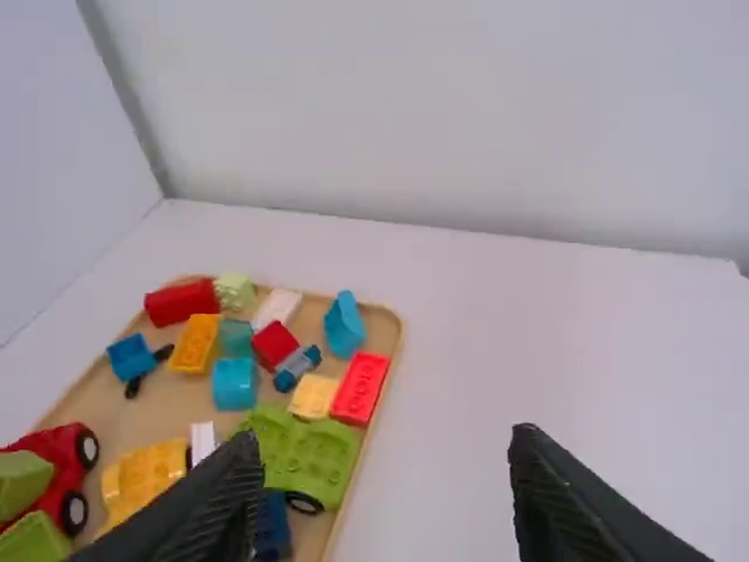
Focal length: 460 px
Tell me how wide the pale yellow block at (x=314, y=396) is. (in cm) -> 3.2 centimetres
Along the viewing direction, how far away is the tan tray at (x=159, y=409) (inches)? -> 15.2 inches
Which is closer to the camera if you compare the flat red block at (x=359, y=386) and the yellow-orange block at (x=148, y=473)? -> The yellow-orange block
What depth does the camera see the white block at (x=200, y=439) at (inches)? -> 12.5 inches
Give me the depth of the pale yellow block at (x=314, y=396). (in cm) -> 36.6 centimetres
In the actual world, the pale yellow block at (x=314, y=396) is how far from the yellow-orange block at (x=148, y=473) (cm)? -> 12.7 centimetres
